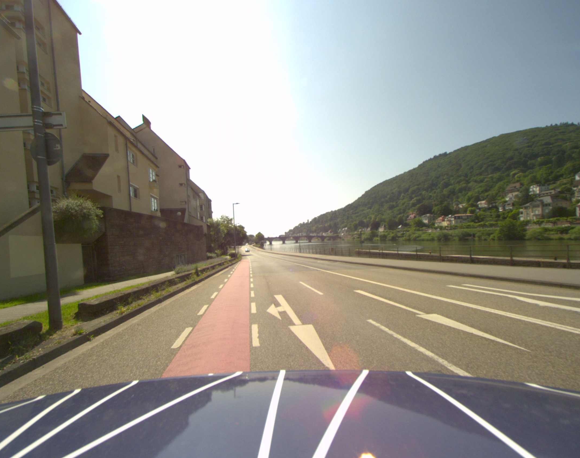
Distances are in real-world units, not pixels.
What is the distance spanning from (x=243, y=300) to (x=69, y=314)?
436cm

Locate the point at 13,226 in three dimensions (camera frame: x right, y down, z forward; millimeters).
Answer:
(-8592, -76, 7380)

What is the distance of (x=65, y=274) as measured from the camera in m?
9.32

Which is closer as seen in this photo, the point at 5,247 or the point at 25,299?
the point at 5,247

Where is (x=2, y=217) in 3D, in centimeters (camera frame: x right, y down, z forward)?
(-963, -36, 798)

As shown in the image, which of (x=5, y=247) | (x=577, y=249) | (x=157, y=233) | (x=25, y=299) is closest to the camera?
(x=5, y=247)

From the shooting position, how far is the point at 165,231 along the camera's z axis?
17.7 metres

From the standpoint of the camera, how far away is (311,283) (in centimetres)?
1124

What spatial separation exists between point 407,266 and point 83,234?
17885 millimetres

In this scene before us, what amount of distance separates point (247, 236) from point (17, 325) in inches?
2296

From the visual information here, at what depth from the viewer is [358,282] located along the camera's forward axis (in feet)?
37.0

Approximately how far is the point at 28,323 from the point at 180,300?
12.0 feet

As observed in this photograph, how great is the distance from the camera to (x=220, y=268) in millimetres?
18298

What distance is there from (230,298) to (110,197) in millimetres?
12357

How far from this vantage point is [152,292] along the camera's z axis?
7.73 m

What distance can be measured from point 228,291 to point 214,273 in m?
6.08

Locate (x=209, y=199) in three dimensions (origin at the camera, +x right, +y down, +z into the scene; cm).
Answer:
(-2154, -773, 6558)

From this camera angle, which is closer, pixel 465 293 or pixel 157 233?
pixel 465 293

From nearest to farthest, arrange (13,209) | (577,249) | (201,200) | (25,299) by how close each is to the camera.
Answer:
1. (25,299)
2. (13,209)
3. (577,249)
4. (201,200)

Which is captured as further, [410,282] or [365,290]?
[410,282]

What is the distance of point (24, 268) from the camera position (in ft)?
24.9

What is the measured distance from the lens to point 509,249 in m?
12.7

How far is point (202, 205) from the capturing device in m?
59.4
